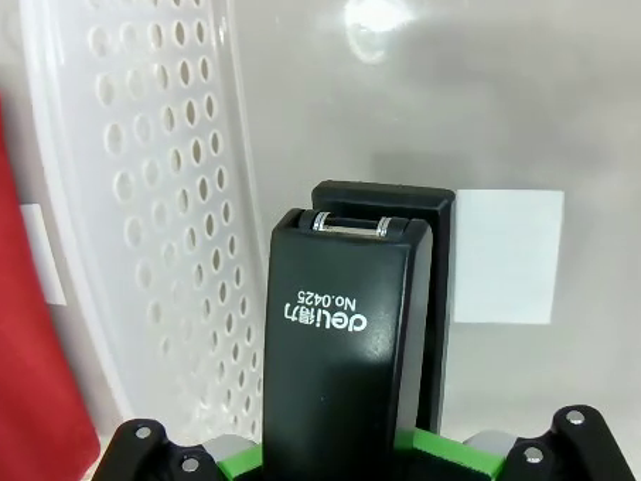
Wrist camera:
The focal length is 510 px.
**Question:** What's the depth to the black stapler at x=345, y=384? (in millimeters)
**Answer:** 87

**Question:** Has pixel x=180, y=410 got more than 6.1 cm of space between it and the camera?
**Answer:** yes

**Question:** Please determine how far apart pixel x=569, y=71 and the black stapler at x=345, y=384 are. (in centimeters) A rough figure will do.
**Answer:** 12

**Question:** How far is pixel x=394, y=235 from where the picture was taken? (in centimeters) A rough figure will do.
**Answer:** 9

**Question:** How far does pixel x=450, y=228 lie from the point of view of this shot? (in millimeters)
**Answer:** 109

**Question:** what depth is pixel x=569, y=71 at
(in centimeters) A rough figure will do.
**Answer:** 14

